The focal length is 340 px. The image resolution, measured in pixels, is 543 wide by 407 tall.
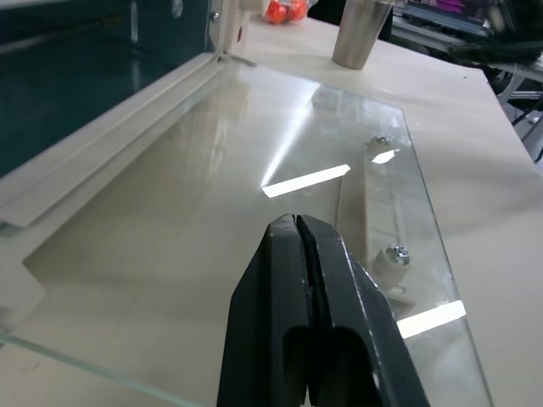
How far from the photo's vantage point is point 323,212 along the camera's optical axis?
8.22 inches

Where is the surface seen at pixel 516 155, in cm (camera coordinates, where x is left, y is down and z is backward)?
(-26.9, -5.4, -36.3)

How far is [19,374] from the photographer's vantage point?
0.11 m

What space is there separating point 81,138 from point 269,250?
12.7cm

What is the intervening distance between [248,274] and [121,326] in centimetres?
8.8

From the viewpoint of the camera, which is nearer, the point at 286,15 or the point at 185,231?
the point at 185,231

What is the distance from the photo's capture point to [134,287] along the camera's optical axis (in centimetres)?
14.5

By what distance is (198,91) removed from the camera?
25.3 cm

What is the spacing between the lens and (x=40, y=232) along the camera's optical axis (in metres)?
0.12

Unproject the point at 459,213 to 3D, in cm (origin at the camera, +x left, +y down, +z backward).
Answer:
(-14.1, 0.6, -24.8)

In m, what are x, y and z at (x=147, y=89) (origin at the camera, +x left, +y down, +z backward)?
(0.082, -0.076, -0.219)

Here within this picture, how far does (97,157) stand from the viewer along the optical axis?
148mm

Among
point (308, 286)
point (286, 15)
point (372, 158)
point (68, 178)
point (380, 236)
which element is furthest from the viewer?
point (286, 15)

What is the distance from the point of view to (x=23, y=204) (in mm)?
118

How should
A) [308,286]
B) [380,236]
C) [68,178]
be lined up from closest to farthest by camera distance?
[308,286], [68,178], [380,236]

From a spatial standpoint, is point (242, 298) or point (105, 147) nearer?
point (242, 298)

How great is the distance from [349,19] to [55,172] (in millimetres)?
450

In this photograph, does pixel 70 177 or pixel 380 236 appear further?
pixel 380 236

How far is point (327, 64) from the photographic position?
1.555ft

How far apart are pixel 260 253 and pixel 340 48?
1.591ft

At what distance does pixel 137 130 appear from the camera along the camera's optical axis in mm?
177

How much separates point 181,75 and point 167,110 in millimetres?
63

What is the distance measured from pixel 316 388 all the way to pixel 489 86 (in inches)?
26.74
